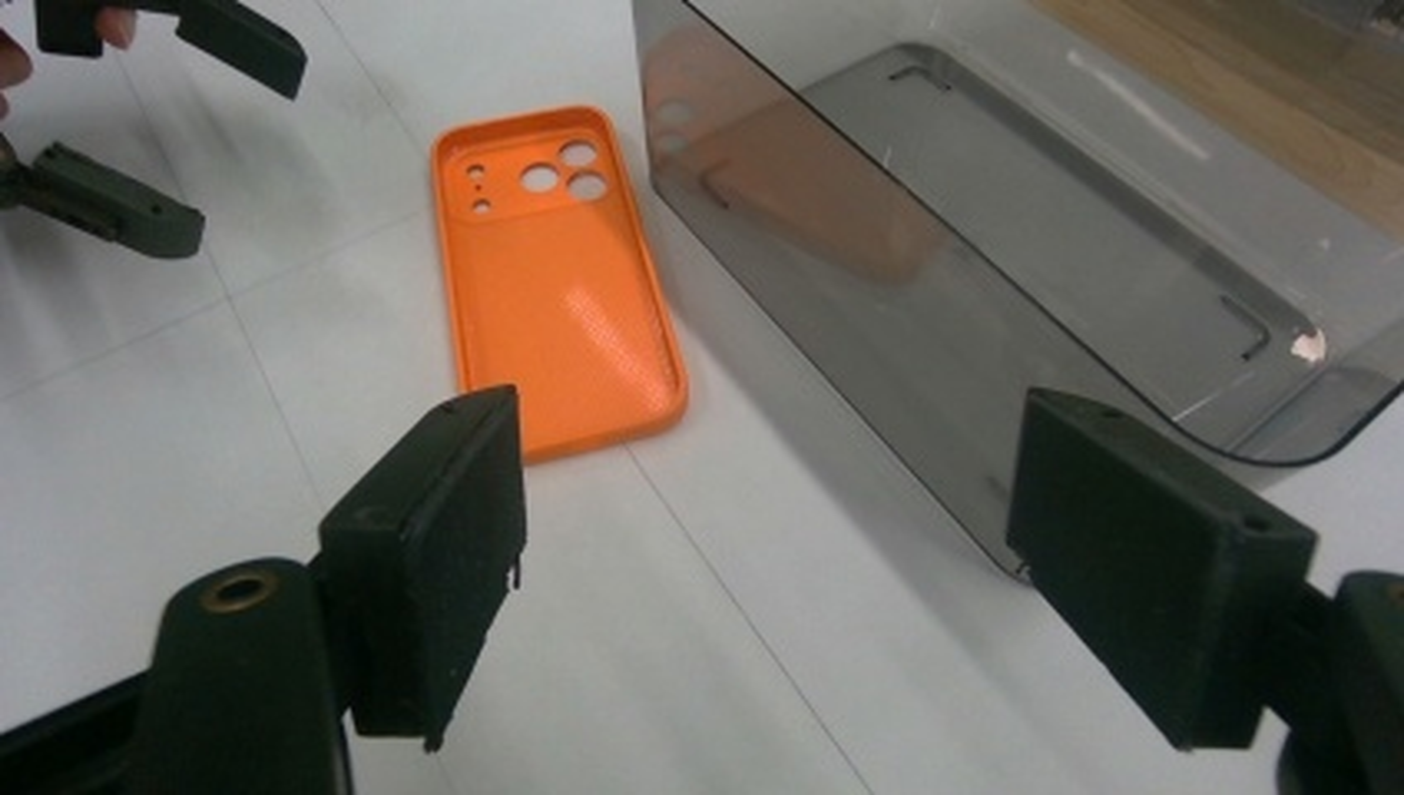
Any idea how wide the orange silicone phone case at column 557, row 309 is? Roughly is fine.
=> 3 in
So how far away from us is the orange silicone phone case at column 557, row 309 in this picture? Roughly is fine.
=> 11 in
